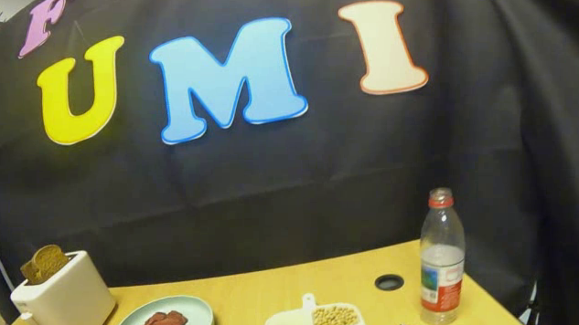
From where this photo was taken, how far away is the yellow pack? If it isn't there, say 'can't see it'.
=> can't see it
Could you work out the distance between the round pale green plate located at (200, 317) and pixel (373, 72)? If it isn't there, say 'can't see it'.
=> around 26.8in
